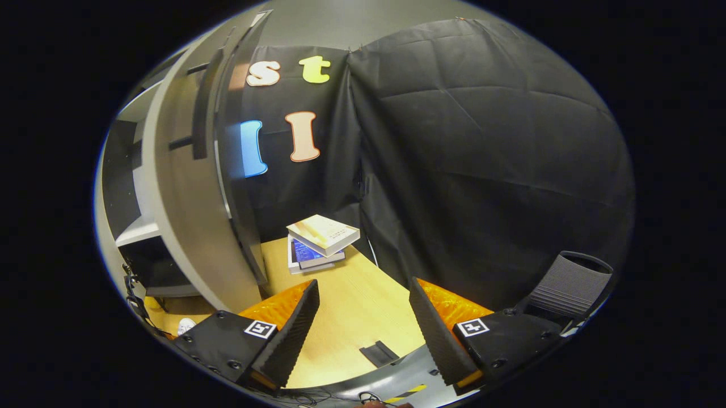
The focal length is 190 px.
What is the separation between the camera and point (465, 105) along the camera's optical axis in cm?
44.9

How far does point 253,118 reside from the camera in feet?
2.011

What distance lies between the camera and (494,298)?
0.562 meters

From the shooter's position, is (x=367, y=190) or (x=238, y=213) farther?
(x=367, y=190)

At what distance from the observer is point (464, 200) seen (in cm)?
59.2

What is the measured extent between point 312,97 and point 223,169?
76.9 centimetres

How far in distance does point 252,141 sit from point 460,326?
871 mm

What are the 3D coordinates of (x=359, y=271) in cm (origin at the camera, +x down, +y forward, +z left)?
(24.6, 58.3, 1.4)

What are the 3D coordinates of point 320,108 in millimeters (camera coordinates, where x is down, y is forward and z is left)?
(-603, 804, 231)

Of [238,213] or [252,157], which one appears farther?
[252,157]

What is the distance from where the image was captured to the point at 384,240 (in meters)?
0.963

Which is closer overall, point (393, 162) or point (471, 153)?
point (471, 153)

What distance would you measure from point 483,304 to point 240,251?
3.269ft

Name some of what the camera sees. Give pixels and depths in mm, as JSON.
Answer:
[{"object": "wooden floor", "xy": [351, 306], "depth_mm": 435}]

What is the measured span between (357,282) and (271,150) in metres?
0.731

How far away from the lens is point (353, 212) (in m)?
1.015

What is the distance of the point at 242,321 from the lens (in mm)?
60

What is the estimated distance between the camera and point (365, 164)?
95.3cm
